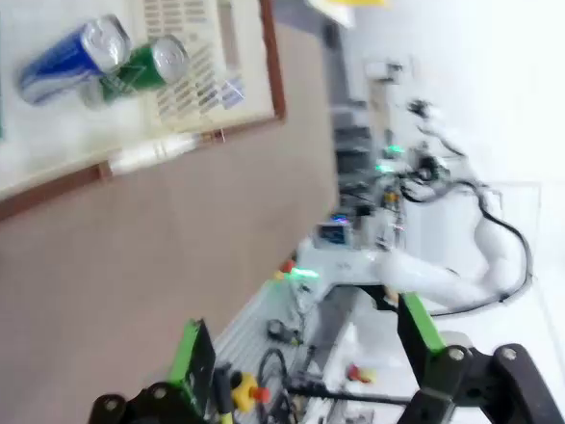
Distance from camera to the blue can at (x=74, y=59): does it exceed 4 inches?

Yes.

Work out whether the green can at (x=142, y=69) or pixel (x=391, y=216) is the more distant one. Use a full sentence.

Between the green can at (x=142, y=69) and pixel (x=391, y=216), the more distant from the lens is pixel (x=391, y=216).

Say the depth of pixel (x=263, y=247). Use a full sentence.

Along the camera's viewing axis, pixel (x=263, y=247) is 29.1 inches out.

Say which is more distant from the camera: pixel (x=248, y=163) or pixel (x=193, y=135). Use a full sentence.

Of pixel (x=248, y=163) and pixel (x=193, y=135), the one farther from the camera is pixel (x=248, y=163).

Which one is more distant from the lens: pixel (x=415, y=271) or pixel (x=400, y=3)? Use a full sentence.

Measured from the camera, the farther of pixel (x=415, y=271) and pixel (x=400, y=3) is pixel (x=400, y=3).

